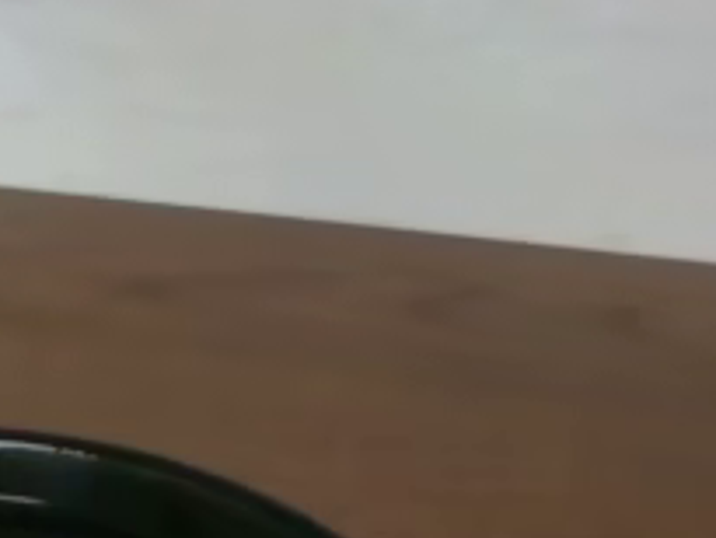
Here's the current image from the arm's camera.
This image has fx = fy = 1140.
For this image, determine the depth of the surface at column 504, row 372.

Approximately 0.503 m

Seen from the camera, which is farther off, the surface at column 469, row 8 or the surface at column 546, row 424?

The surface at column 469, row 8

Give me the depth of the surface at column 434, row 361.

Approximately 0.504 m

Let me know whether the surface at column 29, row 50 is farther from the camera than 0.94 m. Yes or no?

No

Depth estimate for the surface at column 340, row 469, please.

Approximately 0.423 m

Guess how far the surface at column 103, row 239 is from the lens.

Approximately 0.582 m

